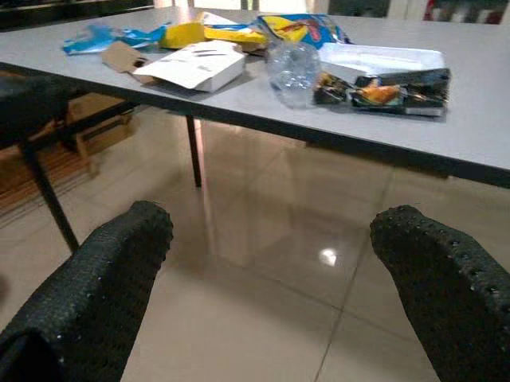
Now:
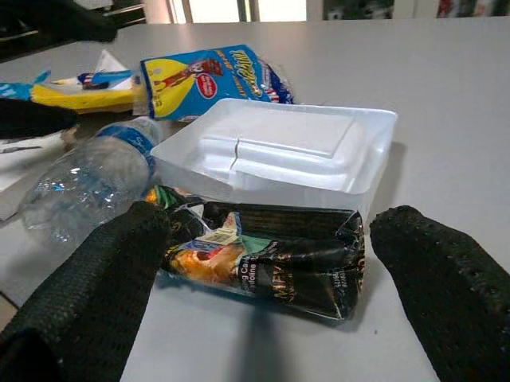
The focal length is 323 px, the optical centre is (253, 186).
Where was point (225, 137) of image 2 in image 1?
[348, 54]
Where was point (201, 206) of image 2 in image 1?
[354, 79]
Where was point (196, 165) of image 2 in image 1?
[339, 65]
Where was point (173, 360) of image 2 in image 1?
[376, 122]
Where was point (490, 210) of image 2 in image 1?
[495, 86]
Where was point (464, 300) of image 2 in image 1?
on the gripper
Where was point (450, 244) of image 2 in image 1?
on the gripper
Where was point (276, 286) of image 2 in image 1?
[414, 98]
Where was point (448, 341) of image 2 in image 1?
on the gripper
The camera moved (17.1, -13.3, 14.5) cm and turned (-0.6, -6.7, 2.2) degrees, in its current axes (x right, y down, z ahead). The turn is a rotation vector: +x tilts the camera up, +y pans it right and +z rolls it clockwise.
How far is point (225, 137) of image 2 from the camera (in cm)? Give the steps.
Match in image 1: (348, 54)
Lens distortion: small
Corrected for the turn = (348, 54) rotated by (0.6, 6.7, -2.2) degrees = (386, 40)
Disparity in x = 386 - 225 = 161 px
Pixels from centre = 386 - 253 = 133 px
Depth = (focal length * move right - pixels from centre * move ahead) / disparity = (323 * 17.1 - 133 * 14.5) / 161 = (5523.3 - 1928.5) / 161 = 3594.8 / 161 = 22.3 cm
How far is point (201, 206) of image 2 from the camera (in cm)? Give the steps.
Match in image 1: (354, 79)
Lens distortion: small
Corrected for the turn = (354, 79) rotated by (0.6, 6.7, -2.2) degrees = (393, 66)
Disparity in x = 393 - 201 = 192 px
Pixels from centre = 393 - 253 = 140 px
Depth = (focal length * move right - pixels from centre * move ahead) / disparity = (323 * 17.1 - 140 * 14.5) / 192 = (5523.3 - 2030) / 192 = 3493.3 / 192 = 18.2 cm
